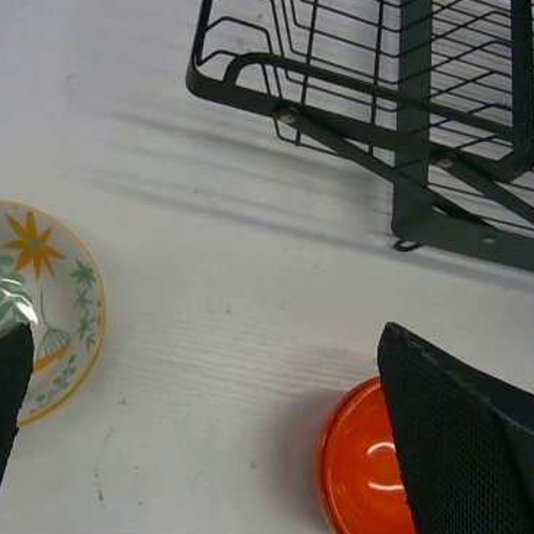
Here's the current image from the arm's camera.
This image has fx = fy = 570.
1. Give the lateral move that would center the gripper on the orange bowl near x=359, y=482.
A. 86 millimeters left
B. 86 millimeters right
B
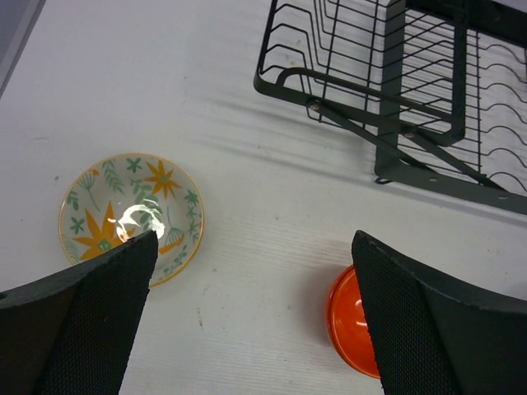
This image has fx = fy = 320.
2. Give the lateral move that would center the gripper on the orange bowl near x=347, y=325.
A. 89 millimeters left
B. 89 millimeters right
B
